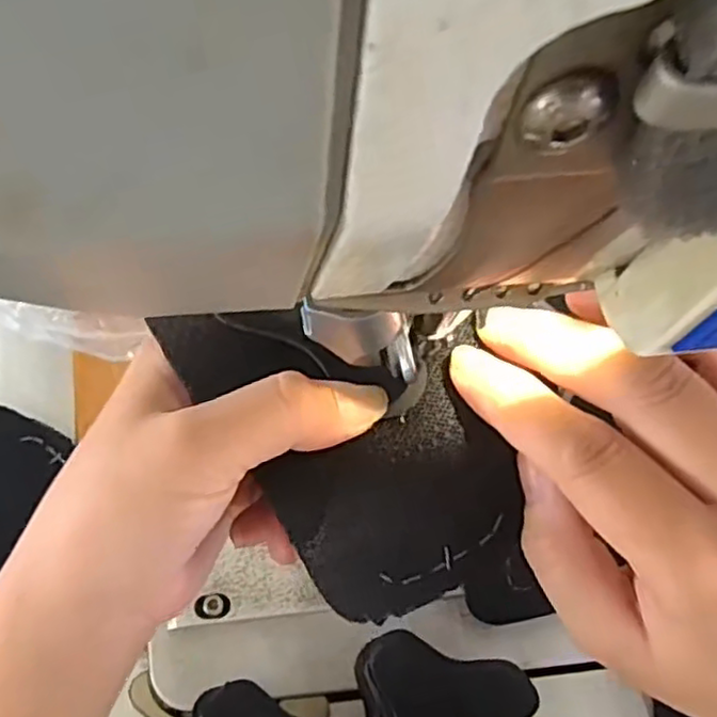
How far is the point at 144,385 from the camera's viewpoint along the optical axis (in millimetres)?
193

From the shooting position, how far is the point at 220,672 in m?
0.32

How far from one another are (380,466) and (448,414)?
0.02m

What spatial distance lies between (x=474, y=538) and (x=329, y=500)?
0.05 meters

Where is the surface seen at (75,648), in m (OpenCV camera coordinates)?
(-0.080, 0.082, 0.186)

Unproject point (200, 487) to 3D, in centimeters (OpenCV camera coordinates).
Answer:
(-3.9, 3.2, 17.2)

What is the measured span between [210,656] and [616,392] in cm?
24.0

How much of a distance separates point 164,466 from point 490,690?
20.3cm

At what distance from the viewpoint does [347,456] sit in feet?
0.62

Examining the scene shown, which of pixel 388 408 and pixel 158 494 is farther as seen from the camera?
pixel 388 408

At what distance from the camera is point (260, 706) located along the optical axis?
0.987 ft

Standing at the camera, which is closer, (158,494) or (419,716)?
(158,494)

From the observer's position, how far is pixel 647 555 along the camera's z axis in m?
0.16

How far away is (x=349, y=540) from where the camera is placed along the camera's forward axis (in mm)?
185

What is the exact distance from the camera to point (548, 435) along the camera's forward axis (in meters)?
0.18

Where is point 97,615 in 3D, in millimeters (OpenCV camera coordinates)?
(-72, 71, 183)

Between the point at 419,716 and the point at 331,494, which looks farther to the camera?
the point at 419,716

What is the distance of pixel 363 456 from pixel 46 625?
96 mm

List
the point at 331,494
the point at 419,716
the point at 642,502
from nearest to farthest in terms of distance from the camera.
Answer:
the point at 642,502
the point at 331,494
the point at 419,716

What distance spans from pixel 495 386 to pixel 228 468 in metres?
0.07

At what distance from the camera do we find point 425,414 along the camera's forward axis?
198 mm

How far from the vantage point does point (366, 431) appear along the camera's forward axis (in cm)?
19.4

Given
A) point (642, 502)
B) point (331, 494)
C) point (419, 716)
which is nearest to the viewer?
point (642, 502)
